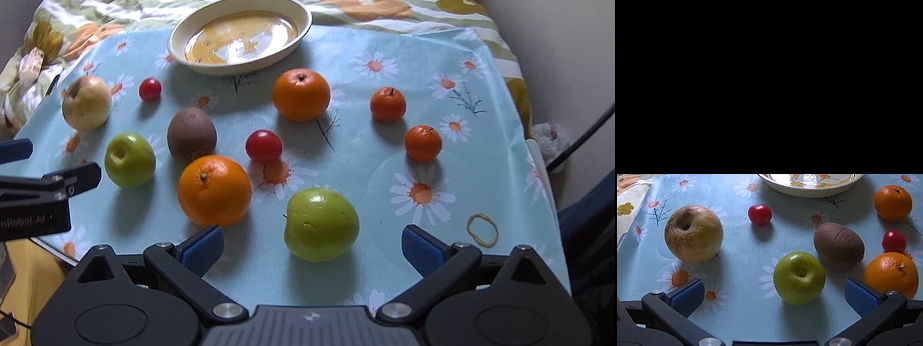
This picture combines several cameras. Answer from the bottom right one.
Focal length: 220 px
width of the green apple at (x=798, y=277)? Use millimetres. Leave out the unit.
50
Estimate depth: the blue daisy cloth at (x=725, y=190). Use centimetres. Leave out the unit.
36.7
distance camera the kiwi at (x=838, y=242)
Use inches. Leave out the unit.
9.1
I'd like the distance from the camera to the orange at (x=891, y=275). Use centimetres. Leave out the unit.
18.4
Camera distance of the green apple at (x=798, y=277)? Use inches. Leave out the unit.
7.7
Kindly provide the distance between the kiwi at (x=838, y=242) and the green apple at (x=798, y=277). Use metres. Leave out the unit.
0.067
